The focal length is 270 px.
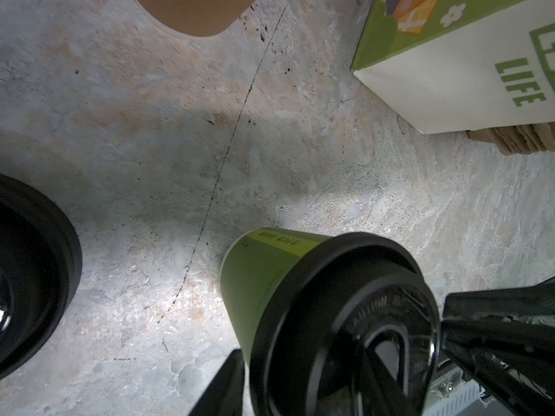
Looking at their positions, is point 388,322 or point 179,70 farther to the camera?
point 179,70

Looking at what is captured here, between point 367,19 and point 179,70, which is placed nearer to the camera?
point 179,70

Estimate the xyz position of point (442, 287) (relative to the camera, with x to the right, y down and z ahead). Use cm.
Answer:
(20.5, 9.2, 31.4)

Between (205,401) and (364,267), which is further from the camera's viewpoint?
(364,267)

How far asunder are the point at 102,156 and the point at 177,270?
0.248 ft

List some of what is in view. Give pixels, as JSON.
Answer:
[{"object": "small olive-green paper cup", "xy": [264, 283]}]

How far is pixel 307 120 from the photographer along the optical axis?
20.9 centimetres

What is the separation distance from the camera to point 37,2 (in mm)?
138

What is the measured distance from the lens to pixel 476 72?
0.534 ft

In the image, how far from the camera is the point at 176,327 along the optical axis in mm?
181

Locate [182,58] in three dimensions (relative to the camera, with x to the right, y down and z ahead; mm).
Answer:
(-57, -85, 167)

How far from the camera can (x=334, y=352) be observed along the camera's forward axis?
0.274 ft

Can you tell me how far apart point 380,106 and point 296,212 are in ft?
0.41

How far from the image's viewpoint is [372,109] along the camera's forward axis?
236 mm

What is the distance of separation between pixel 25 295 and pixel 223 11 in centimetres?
14.2

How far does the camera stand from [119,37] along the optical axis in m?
0.15

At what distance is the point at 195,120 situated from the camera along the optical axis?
0.570 feet

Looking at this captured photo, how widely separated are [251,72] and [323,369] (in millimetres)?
173
